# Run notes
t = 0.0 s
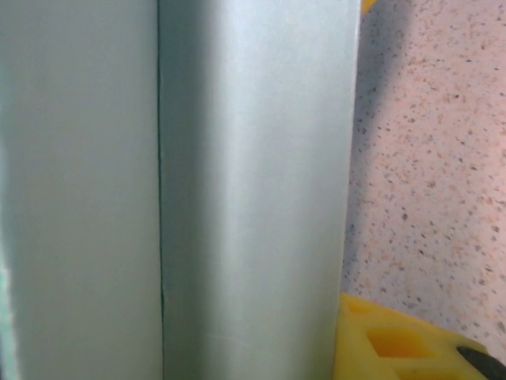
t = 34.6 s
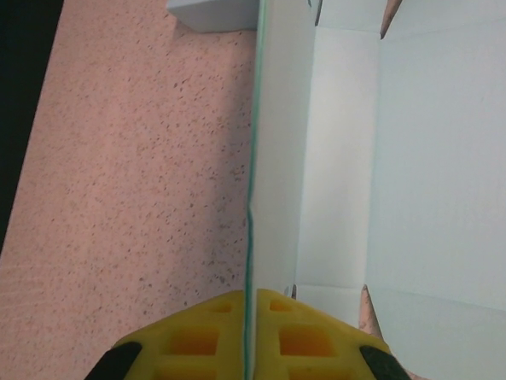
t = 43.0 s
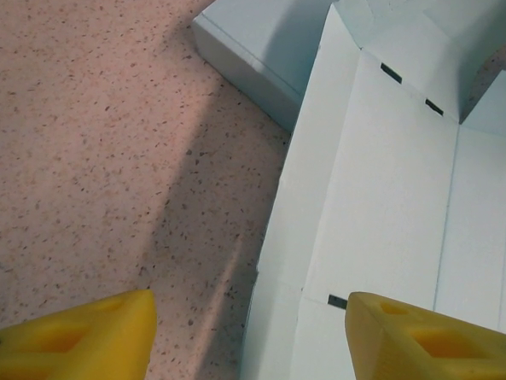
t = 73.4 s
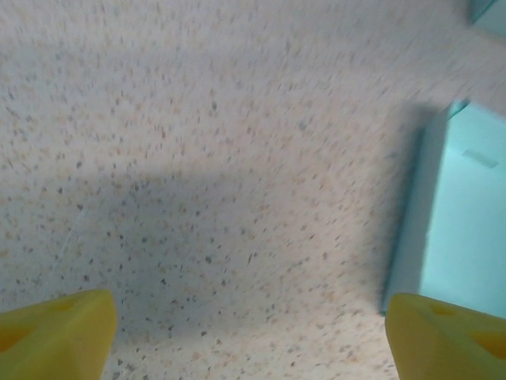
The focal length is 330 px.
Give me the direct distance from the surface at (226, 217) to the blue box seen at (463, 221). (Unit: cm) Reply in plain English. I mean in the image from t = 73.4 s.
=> About 17.2 centimeters.
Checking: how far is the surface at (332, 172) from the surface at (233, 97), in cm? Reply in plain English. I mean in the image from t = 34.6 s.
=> They're about 10.8 centimeters apart.
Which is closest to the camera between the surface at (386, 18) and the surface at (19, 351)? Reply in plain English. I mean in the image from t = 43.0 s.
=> It's the surface at (19, 351).
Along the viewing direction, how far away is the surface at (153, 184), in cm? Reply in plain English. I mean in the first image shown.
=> 6.1 centimeters from the camera.
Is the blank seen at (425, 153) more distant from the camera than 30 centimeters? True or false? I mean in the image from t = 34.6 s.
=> false
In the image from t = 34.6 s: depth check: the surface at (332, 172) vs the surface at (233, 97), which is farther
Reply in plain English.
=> Probably the surface at (233, 97).
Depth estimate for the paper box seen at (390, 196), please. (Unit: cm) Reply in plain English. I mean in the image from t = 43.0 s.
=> Looks like 20.2 centimeters.
